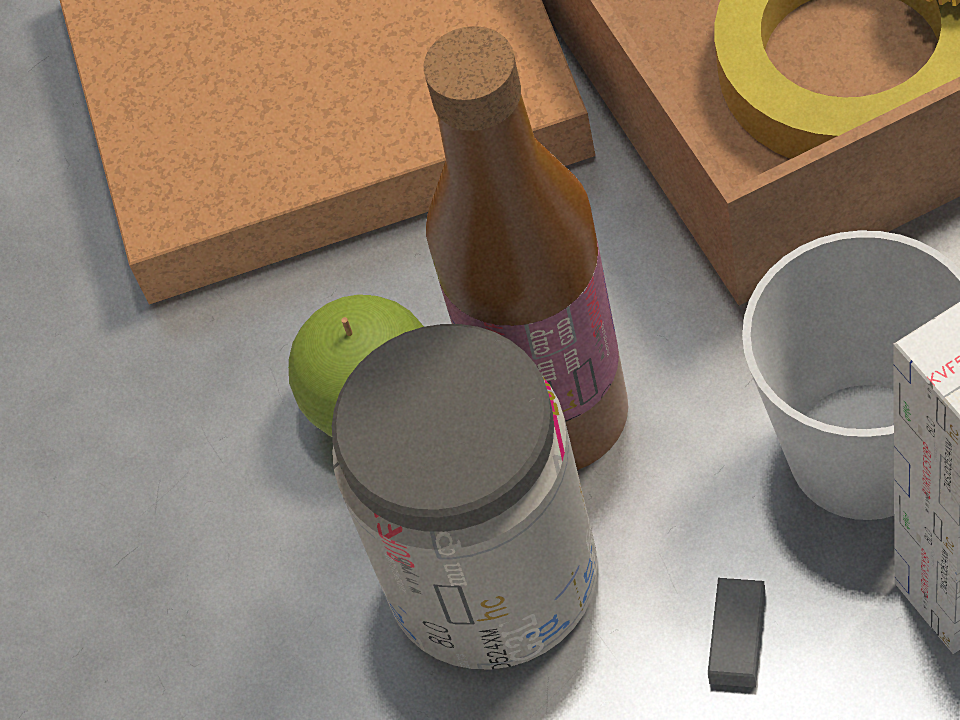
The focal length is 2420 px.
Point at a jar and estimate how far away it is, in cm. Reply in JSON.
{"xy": [465, 495], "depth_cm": 82.3}
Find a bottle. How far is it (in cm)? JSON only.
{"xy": [520, 237], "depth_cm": 83.9}
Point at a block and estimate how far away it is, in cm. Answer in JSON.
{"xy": [736, 632], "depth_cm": 91.1}
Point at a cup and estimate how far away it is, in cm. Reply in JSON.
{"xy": [842, 357], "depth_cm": 95.1}
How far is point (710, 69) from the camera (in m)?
1.057
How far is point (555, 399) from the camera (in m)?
0.859
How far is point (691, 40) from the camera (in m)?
1.067
